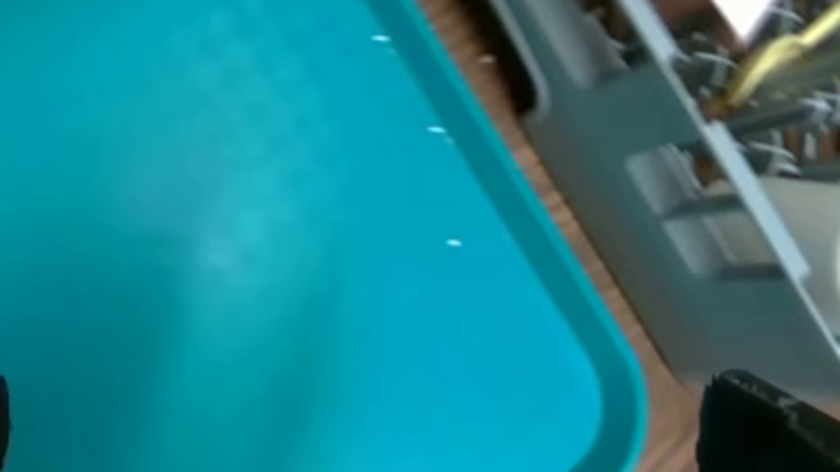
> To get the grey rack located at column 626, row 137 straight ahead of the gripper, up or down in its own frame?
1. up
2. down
2
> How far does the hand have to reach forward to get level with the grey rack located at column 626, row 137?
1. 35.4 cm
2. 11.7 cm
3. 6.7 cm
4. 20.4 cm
4
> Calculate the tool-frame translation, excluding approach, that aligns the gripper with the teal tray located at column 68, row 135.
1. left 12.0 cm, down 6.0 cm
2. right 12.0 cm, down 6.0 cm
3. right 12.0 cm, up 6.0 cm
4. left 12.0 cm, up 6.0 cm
1
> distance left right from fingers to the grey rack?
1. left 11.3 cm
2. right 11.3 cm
2
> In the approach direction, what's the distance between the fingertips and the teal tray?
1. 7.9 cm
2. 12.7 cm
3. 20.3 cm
3
